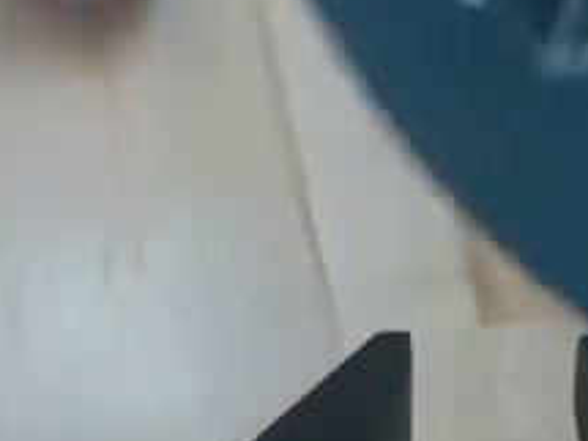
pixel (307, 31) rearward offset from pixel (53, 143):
4.2 centimeters
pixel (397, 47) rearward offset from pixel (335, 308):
3.4 centimeters
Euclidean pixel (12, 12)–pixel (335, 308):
9.5 centimeters
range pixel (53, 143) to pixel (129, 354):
4.6 centimeters
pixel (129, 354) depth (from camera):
18.4 centimeters
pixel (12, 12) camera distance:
19.5 centimeters
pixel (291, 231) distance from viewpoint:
21.0 centimeters
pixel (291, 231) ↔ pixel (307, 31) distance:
5.6 centimeters
